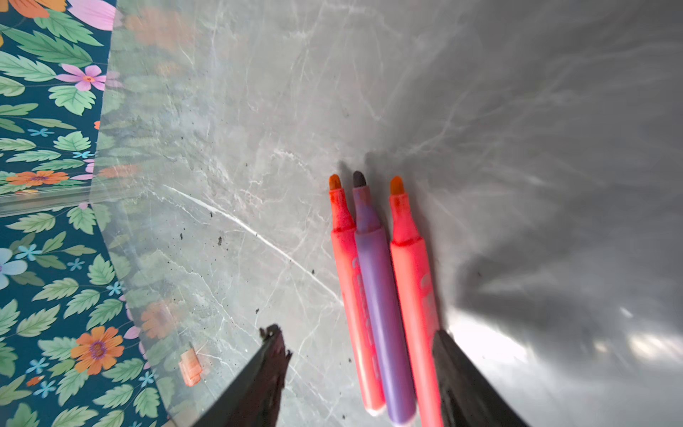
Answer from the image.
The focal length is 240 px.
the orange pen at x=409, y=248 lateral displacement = right by 2 cm
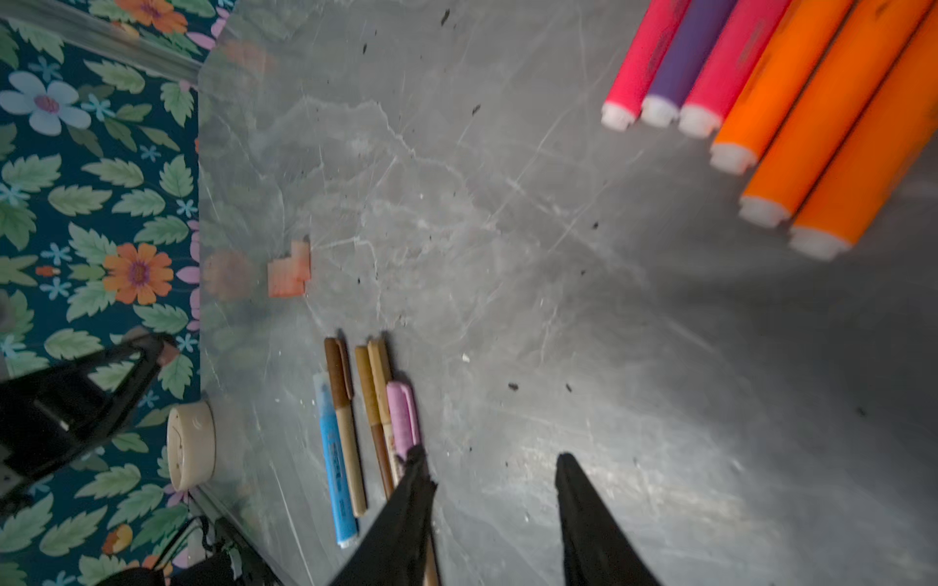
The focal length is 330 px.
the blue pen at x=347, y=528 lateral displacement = left by 11 cm
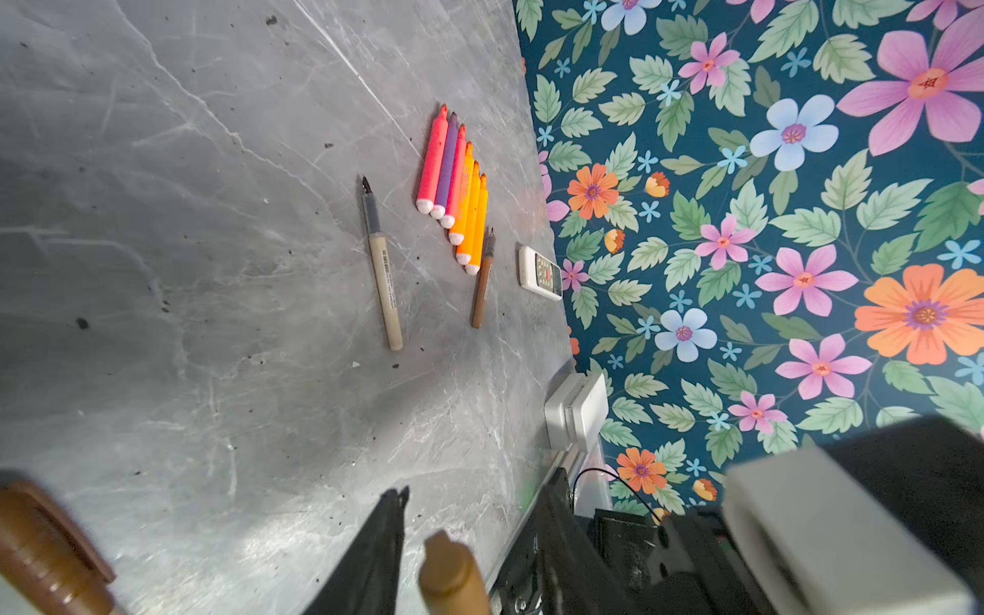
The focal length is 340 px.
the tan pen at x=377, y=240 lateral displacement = left by 8 cm
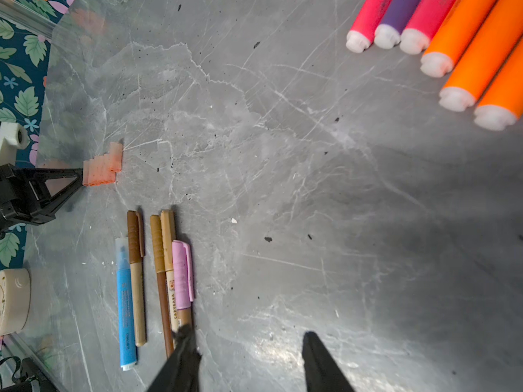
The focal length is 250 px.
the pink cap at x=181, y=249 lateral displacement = left by 6 cm
